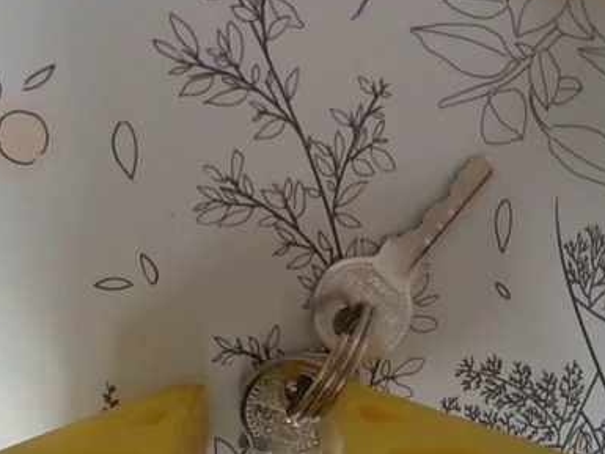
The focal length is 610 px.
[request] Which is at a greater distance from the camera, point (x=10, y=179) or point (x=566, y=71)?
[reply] Point (x=566, y=71)
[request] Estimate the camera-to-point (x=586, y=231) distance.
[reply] 11.1 cm
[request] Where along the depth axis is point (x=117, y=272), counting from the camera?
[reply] 8.9 cm
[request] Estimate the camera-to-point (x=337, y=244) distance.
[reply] 9.8 cm
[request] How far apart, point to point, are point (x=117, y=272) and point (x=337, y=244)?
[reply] 3.4 cm
